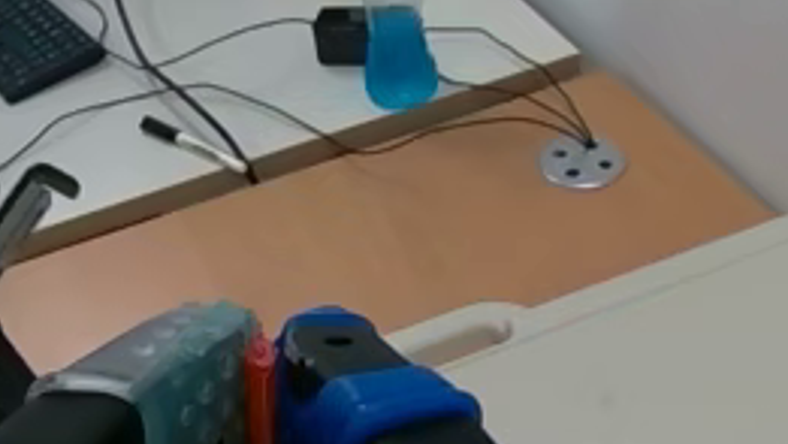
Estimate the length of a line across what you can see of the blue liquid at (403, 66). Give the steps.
True size ≈ 9.2 cm
Edges: (403, 7), (403, 107)
Apparent size = 107 - 7 = 100 px
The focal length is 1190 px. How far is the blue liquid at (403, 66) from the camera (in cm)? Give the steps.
Depth = focal length · true size / apparent size = 1190 · 9.2 / 100 = 109.5 cm
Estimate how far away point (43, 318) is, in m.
0.961
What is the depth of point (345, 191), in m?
1.035
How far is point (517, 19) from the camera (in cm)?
118.1
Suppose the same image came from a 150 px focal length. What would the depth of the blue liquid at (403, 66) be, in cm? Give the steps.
Depth = focal length · true size / apparent size = 150 · 9.2 / 100 = 13.8 cm
